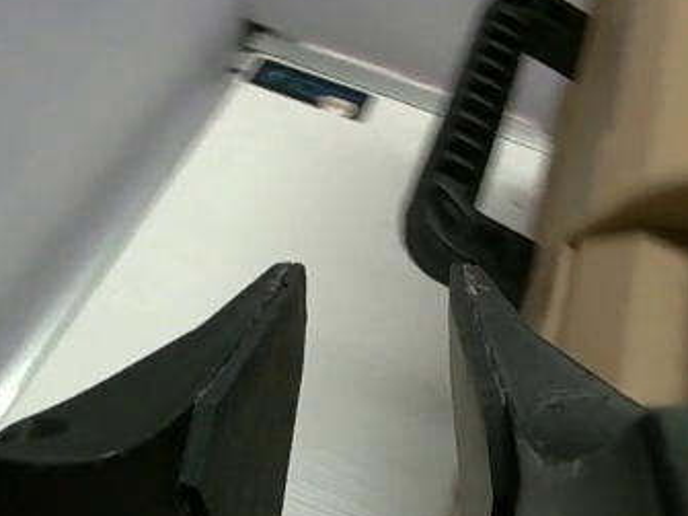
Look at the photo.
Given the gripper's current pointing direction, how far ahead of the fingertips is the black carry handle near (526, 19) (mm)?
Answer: The black carry handle near (526, 19): 188 mm.
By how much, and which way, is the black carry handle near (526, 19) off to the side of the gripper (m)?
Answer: 0.056 m to the right, approximately.
